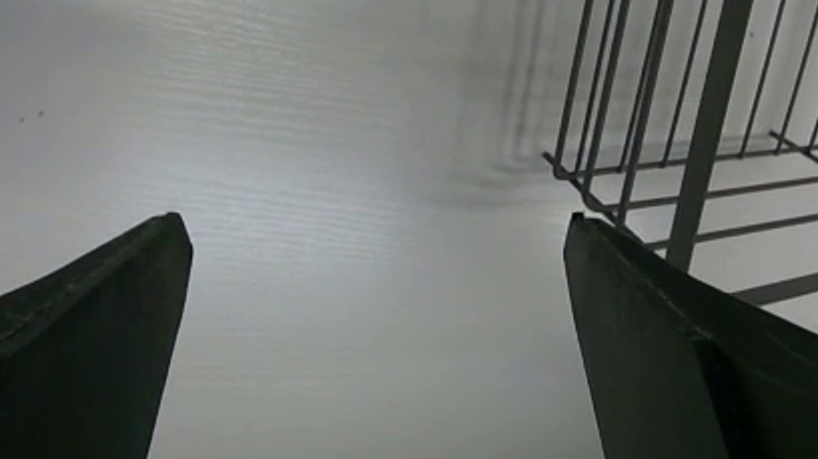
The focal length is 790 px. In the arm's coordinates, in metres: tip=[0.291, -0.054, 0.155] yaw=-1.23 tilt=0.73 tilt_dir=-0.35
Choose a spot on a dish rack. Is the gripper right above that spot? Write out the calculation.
Dish rack: at (804, 77)
Spot straight below the gripper: (168, 65)
Gap right in the image ≈ 0.364 m
Gap up in the image ≈ -0.054 m
Image right, in the arm's axes = (cos(yaw), sin(yaw)) = (cos(-1.23), sin(-1.23)) = (0.334, -0.942)
Image up, in the arm's axes = (-sin(yaw), cos(yaw)) = (0.942, 0.334)
Move = gap right × image right + gap up × image up = 0.364 × (0.334, -0.942) + (-0.054) × (0.942, 0.334) = (0.071, -0.361) m
New position = tip + move = (0.291, -0.054) + (0.071, -0.361) = (0.362, -0.415) m
Length of the move = √(0.071² + (-0.361)²) = 0.368 m
Lined up (within 0.02 m)? 0.368 ≥ 0.02, so no
